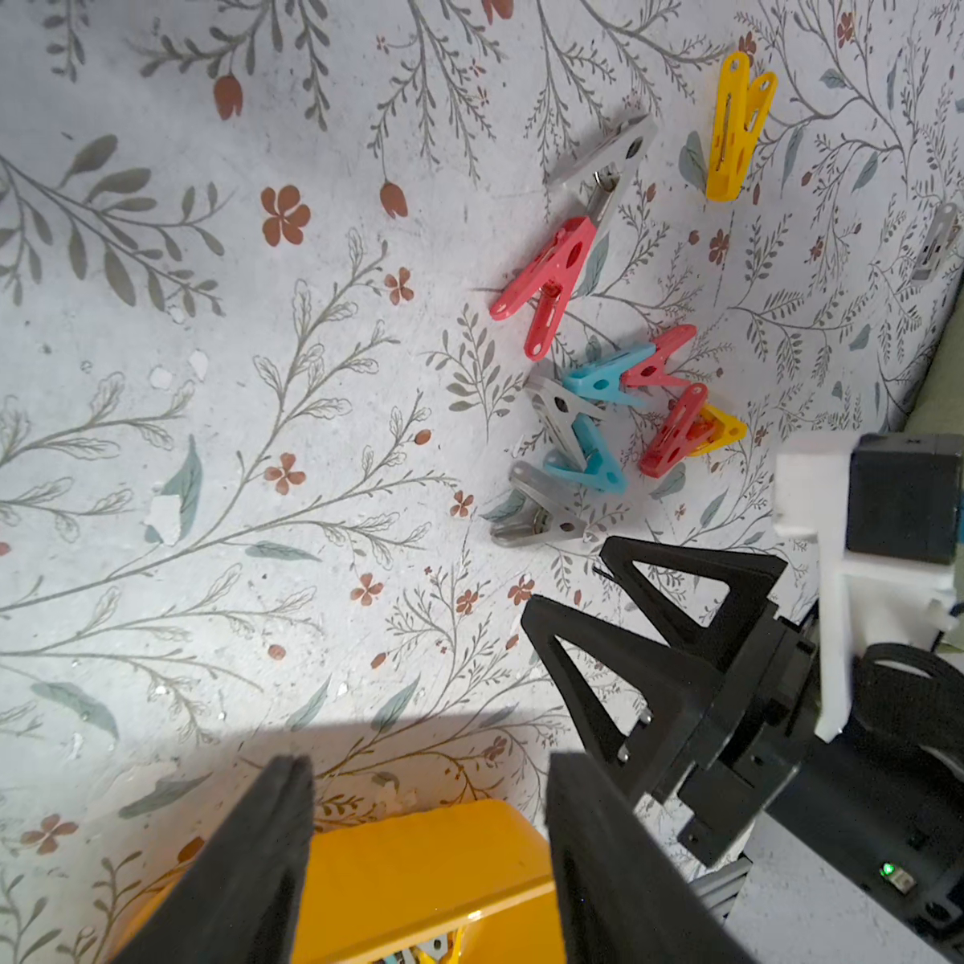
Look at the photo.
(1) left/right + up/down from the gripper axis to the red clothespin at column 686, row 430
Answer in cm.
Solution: 13.7 right / 2.5 down
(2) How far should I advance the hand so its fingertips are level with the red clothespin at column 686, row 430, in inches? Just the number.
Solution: 8.6
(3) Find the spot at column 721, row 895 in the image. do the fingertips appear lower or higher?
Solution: higher
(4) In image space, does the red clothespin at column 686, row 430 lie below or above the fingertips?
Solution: above
